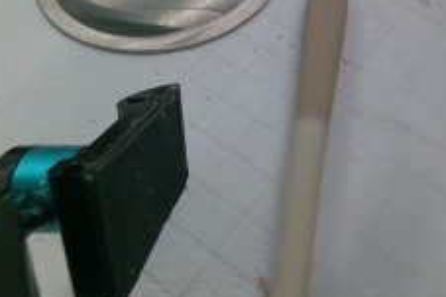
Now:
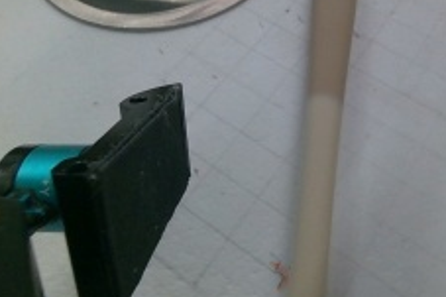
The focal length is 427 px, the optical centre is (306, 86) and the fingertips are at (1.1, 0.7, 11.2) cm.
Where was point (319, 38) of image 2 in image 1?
[308, 63]
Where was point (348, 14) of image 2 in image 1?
[337, 41]
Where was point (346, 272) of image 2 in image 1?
[328, 288]
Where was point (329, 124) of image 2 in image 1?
[314, 144]
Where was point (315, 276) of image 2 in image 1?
[297, 288]
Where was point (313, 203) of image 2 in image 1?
[297, 220]
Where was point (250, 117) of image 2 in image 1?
[240, 136]
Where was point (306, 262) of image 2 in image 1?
[289, 274]
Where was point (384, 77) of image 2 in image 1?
[369, 102]
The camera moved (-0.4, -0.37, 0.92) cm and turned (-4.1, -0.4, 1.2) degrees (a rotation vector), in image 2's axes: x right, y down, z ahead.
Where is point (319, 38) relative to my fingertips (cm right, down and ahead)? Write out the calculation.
In image 1: (308, 63)
Lens distortion: small
Corrected for the turn = (308, 63) rotated by (4.1, 0.4, -1.2) degrees = (310, 32)
Shift in x = 310 - 319 = -9 px, too small to triangulate
Estimated depth: about 20.9 cm
Right of the camera = (x - centre x) * depth / focal length = (319 - 306) * 20.9 / 427 = 0.6 cm
Down from the camera = (y - centre y) * depth / focal length = (38 - 86) * 20.9 / 427 = -2.3 cm
Offset = (right, down, depth) - fingertips = (0.6, -2.3, 20.9) - (1.1, 0.7, 11.2) = (-0.5, -3.0, 9.7) cm
Between the fingers? no
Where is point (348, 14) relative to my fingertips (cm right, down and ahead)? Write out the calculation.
In image 1: (337, 41)
Lens distortion: small
Corrected for the turn = (337, 41) rotated by (4.1, 0.4, -1.2) degrees = (339, 9)
Shift in x = 339 - 348 = -9 px, too small to triangulate
Estimated depth: about 21.7 cm
Right of the camera = (x - centre x) * depth / focal length = (348 - 306) * 21.7 / 427 = 2.1 cm
Down from the camera = (y - centre y) * depth / focal length = (14 - 86) * 21.7 / 427 = -3.7 cm
Offset = (right, down, depth) - fingertips = (2.1, -3.7, 21.7) - (1.1, 0.7, 11.2) = (1.0, -4.4, 10.5) cm
Between the fingers? no
